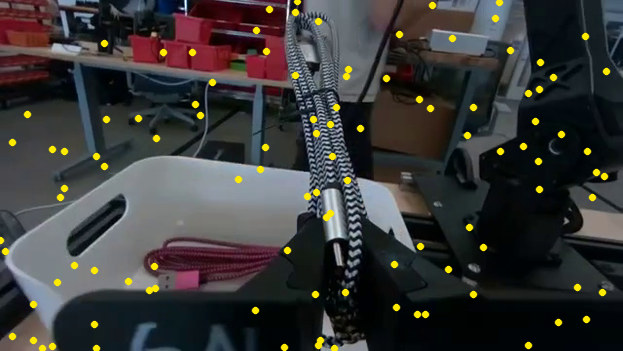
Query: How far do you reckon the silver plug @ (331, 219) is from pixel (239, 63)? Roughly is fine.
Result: around 176 centimeters
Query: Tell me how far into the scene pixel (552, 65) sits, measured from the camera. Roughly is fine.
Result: around 23 centimeters
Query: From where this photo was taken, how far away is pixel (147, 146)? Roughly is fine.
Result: around 260 centimeters
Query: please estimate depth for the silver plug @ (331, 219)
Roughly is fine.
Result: around 9 centimeters
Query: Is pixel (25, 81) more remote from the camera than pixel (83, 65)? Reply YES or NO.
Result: YES
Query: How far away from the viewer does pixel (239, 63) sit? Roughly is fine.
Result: around 169 centimeters
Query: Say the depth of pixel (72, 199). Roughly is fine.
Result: around 178 centimeters
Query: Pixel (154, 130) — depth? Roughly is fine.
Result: around 292 centimeters
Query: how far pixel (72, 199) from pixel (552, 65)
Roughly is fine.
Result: around 221 centimeters
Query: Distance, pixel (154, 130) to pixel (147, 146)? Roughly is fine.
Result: around 39 centimeters
